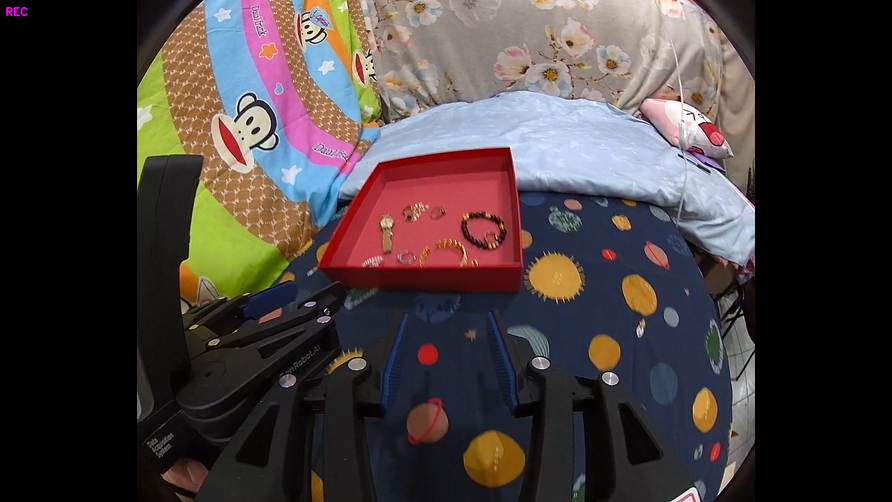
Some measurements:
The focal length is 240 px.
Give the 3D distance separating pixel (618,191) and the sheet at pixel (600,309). 0.253 metres
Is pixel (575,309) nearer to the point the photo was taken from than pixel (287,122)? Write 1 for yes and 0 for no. 1
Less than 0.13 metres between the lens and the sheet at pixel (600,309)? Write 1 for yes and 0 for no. 0
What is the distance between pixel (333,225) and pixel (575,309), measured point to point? 0.445 metres
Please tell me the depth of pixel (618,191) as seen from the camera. 0.329 metres
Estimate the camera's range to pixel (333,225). 0.443 metres
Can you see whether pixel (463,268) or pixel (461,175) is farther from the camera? Pixel (461,175)
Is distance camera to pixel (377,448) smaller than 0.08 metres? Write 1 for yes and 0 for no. 0
